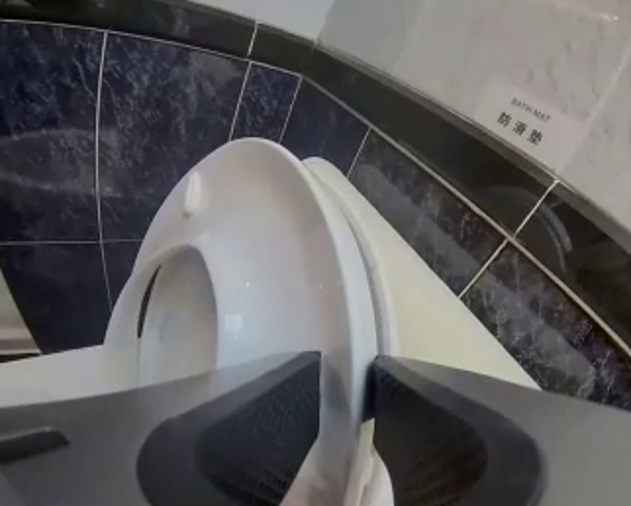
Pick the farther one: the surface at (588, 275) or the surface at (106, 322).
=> surface at (106, 322)
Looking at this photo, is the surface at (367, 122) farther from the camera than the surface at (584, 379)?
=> Yes
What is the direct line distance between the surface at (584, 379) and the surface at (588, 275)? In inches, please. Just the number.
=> 3.7
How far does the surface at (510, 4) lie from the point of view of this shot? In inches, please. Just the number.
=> 7.3
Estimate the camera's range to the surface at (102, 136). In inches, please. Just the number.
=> 16.5
